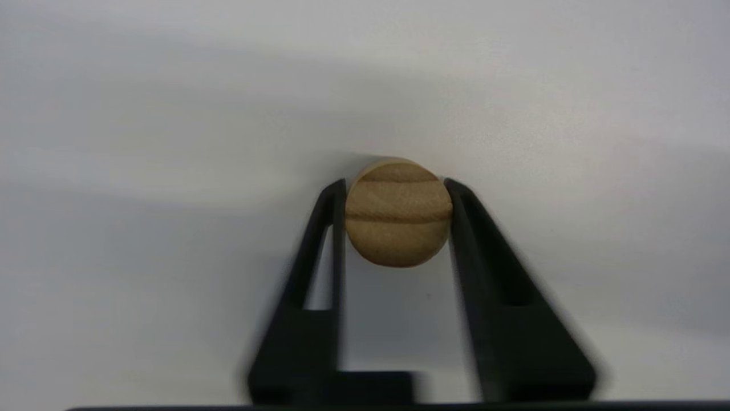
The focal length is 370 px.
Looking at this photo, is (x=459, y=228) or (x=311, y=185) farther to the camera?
(x=311, y=185)

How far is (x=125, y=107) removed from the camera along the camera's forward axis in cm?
12.3

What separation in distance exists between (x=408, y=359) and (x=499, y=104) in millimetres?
100

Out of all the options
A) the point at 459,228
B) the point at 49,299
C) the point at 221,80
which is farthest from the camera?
the point at 49,299

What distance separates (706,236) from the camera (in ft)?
0.41

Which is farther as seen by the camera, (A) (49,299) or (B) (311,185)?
(A) (49,299)

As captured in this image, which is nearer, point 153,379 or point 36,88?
point 36,88

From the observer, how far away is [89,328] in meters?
0.15

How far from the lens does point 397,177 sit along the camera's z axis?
104mm

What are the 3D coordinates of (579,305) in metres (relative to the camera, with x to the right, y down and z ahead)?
(0.082, 0.038, 0.136)

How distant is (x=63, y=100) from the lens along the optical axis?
125 mm

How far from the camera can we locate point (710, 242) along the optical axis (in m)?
0.13

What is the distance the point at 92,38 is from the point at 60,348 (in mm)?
128

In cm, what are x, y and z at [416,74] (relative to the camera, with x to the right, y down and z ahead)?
(1.8, -4.1, 11.7)

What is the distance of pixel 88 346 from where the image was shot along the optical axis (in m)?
0.15

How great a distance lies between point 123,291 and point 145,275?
0.01m

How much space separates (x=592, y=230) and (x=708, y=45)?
0.07 metres

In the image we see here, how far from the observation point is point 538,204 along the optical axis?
0.13 m

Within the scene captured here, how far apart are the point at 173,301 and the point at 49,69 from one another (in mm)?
92

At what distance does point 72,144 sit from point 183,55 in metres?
0.05

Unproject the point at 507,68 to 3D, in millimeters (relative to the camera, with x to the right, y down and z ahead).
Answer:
(46, -42, 115)

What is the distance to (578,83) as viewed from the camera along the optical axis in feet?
0.38

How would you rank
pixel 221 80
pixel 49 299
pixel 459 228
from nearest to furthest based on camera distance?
pixel 459 228, pixel 221 80, pixel 49 299
